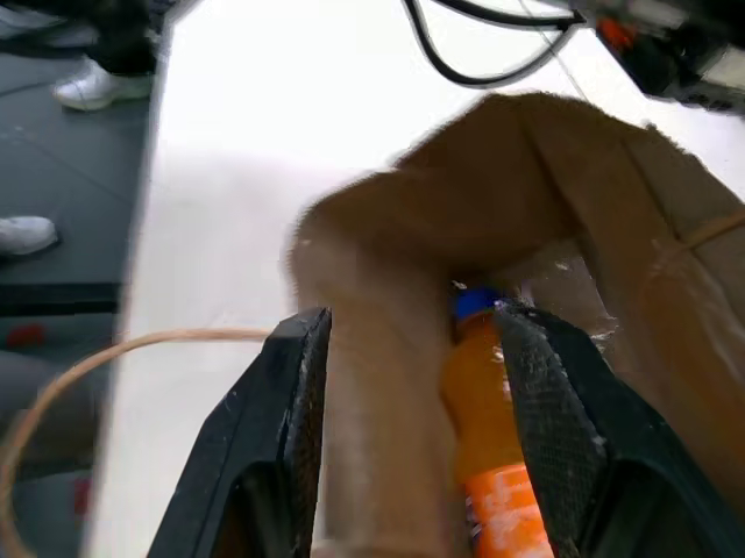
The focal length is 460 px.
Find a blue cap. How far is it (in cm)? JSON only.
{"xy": [472, 301], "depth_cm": 26.3}
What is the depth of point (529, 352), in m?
0.081
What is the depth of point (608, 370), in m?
0.068
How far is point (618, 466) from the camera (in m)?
0.057
